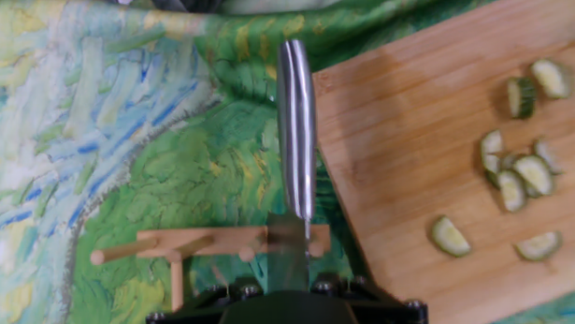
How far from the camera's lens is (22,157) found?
1.206 ft

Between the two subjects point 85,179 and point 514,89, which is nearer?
point 514,89

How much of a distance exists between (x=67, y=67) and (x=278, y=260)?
0.245 m

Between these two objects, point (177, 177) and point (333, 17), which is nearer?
point (333, 17)

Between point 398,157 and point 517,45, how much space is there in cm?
13.1

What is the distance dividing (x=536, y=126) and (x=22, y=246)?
0.437 m

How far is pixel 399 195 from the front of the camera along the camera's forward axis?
0.337 metres

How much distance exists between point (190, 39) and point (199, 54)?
1.3 cm

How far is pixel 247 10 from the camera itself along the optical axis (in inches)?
14.25

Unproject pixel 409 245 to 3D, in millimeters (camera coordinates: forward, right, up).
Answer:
(335, 98, -67)

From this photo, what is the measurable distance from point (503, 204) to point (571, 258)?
6.7 cm

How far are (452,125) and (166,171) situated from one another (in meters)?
0.239

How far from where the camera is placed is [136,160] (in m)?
0.363

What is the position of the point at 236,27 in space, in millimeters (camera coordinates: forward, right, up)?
(325, -39, 102)

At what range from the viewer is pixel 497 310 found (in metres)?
0.327

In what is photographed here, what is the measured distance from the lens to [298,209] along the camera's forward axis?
0.875 feet

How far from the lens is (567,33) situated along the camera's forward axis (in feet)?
1.112

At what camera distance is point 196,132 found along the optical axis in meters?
0.361

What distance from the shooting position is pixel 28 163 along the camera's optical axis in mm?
367

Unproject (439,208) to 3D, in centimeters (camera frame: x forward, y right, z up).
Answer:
(33.5, 12.1, -3.7)

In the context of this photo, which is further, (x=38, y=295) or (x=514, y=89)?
(x=38, y=295)
